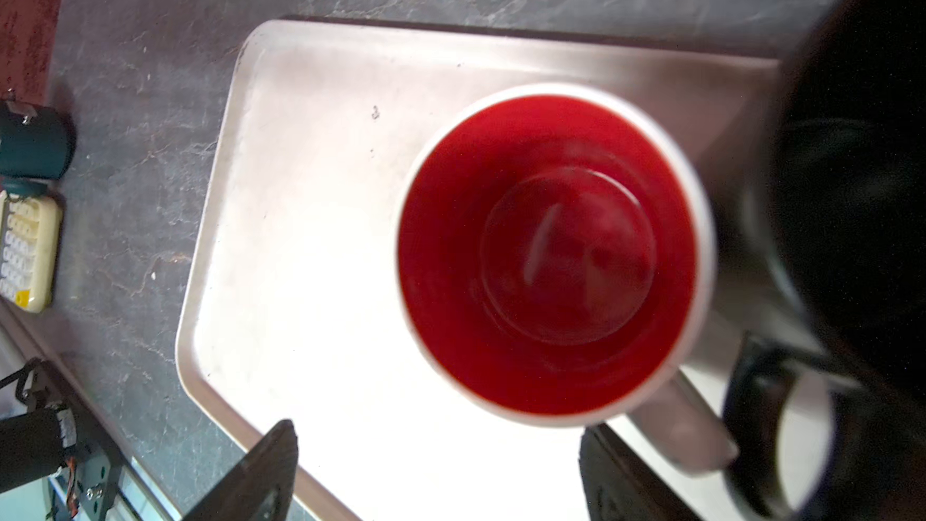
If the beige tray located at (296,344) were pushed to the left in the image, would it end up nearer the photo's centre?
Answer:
no
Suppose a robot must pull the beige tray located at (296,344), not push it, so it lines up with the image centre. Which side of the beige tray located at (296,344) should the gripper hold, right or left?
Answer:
right
